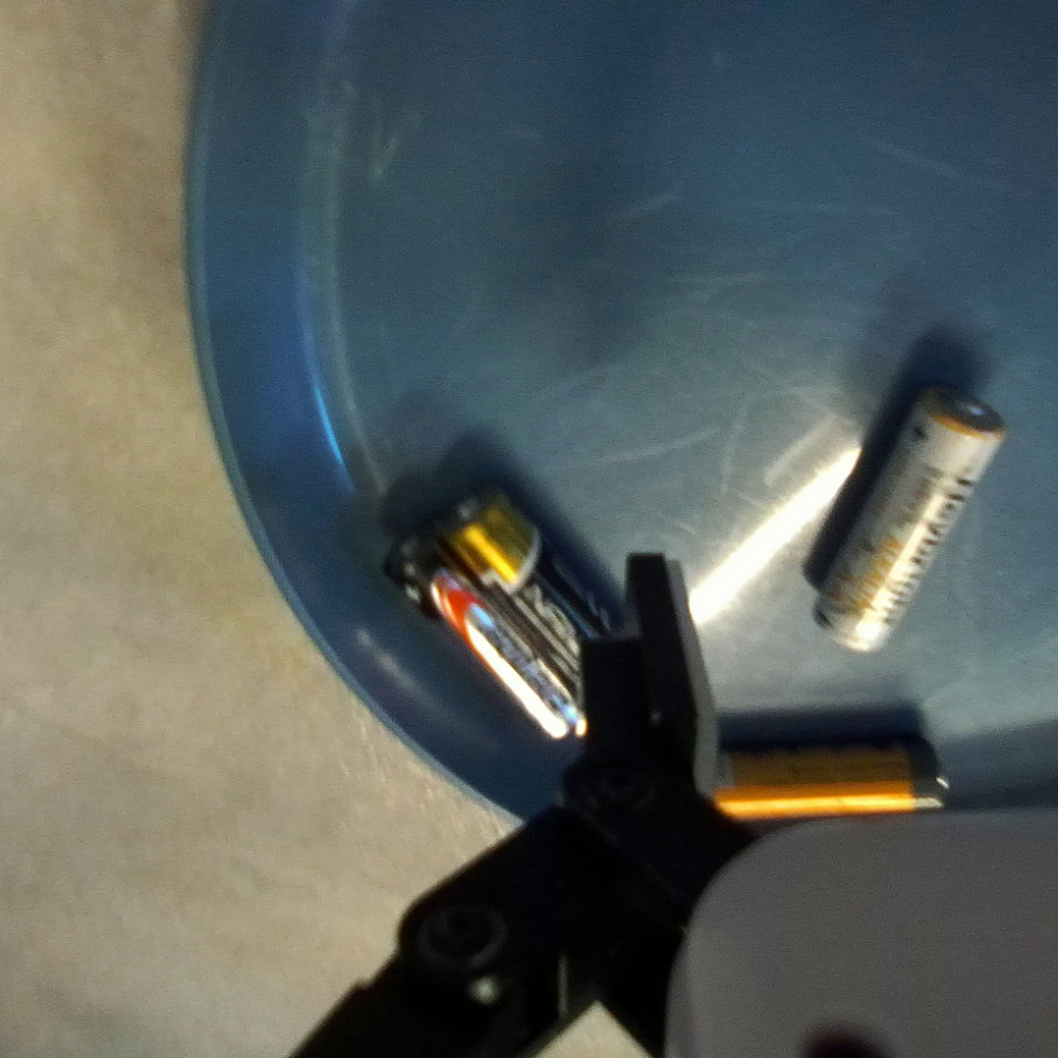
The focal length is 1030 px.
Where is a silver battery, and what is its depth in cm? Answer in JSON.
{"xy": [904, 521], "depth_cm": 17.7}
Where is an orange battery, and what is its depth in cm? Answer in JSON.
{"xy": [831, 779], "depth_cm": 21.5}
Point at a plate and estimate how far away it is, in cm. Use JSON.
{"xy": [595, 212], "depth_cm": 16.1}
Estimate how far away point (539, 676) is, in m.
0.200
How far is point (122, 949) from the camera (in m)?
0.286
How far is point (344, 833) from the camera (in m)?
0.253
